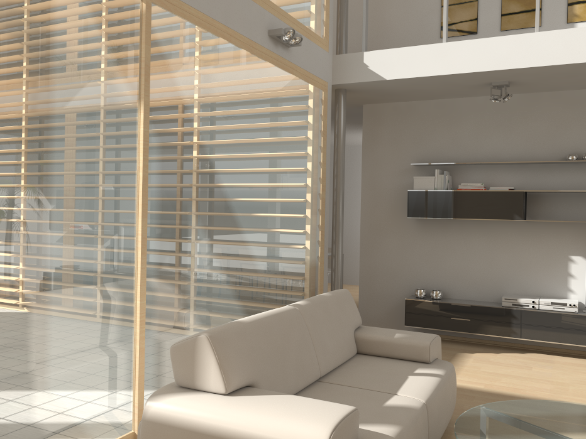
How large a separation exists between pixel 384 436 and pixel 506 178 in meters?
4.24

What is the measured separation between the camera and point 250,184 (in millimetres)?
4299

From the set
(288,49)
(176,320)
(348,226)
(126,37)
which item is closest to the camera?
(126,37)

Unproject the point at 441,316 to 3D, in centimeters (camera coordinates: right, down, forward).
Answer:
(160, 105, 598)

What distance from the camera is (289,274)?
4937mm

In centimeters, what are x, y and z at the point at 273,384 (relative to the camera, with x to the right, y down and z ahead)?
(-9, 81, 275)

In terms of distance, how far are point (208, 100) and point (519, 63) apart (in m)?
2.85

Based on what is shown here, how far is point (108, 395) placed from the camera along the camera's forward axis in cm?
306

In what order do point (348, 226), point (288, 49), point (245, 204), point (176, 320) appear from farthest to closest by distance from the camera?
point (348, 226) → point (288, 49) → point (245, 204) → point (176, 320)

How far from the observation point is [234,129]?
13.4ft

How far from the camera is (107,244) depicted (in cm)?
302

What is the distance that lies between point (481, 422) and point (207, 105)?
2.54 metres

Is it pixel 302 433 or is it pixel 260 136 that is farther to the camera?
pixel 260 136

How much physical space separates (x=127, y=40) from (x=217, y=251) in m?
1.52

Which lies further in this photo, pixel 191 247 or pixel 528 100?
pixel 528 100

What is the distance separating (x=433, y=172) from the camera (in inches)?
249

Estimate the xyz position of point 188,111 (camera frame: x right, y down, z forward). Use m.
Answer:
(-0.67, -0.70, 3.59)

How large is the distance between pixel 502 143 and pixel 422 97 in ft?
3.26

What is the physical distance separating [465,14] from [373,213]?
244cm

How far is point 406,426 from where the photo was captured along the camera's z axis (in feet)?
8.54

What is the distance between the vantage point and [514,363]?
17.3 feet

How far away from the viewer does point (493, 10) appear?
6.02 meters

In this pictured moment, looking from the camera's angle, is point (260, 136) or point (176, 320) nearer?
point (176, 320)
